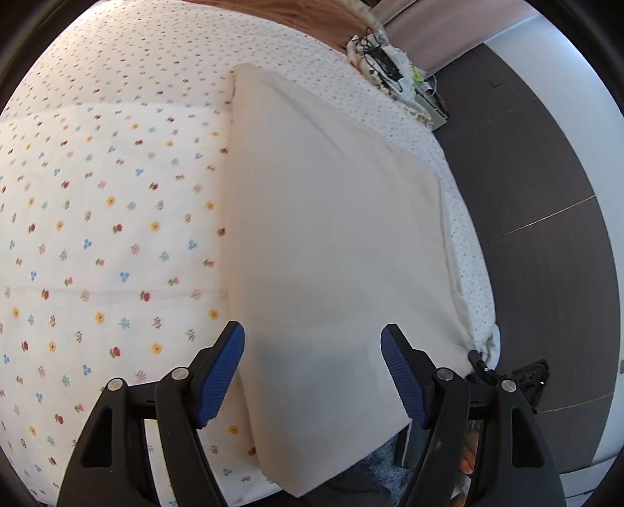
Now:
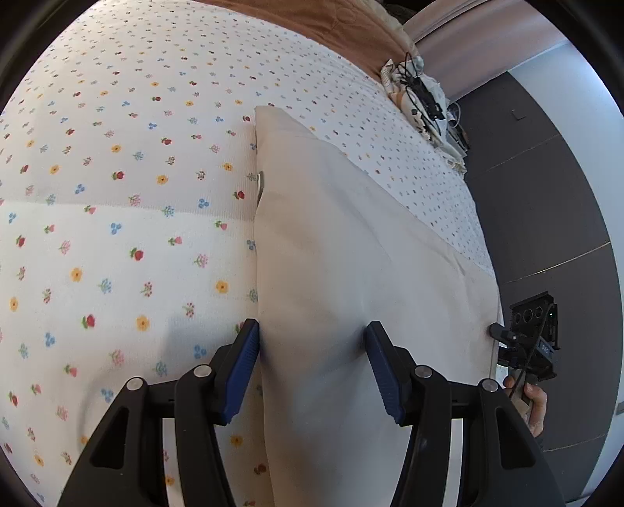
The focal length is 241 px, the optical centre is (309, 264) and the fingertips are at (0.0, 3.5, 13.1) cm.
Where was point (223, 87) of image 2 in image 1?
[216, 57]
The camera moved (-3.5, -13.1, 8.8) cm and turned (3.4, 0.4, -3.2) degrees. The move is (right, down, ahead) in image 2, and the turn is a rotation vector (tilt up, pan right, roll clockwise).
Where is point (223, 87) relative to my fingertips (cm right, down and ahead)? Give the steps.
In image 1: (216, 57)
Lens distortion: too large to triangulate
Estimated depth ≈ 15.0 cm
Right of the camera ≈ -7.1 cm
Down from the camera ≈ -14.6 cm
Offset = (right, down, depth) - fingertips = (-7.1, -14.6, 15.0) - (0.0, 3.5, 13.1) = (-7.1, -18.1, 1.9) cm
If I closed now, would that point be between the fingertips? no
